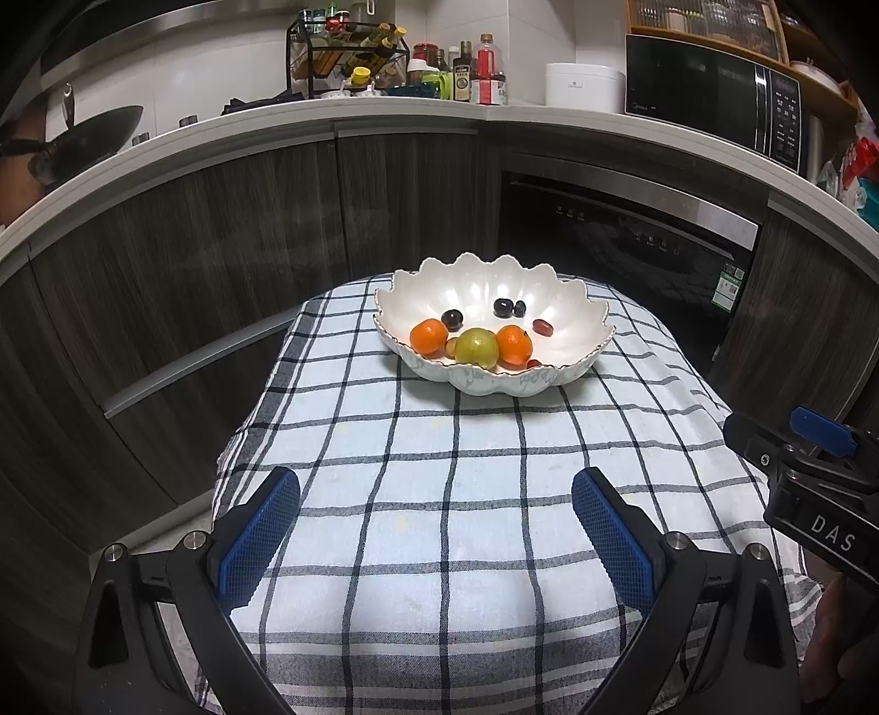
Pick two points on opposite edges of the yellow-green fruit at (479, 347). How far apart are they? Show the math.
True size ≈ 4.5 cm
Edge pixels: (457, 342), (498, 352)
Size in pixels = √((498 - 457)² + (352 - 342)²) = 42 px
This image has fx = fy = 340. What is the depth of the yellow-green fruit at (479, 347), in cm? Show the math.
Distance from the camera = focal length × true size / size in pixels = 340 × 4.5 / 42 = 36.4 cm
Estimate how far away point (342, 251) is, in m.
0.616
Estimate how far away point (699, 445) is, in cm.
27.6
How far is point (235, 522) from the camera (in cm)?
7.2
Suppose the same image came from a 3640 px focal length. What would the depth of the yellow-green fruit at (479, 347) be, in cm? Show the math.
Distance from the camera = focal length × true size / size in pixels = 3640 × 4.5 / 42 = 390.0 cm
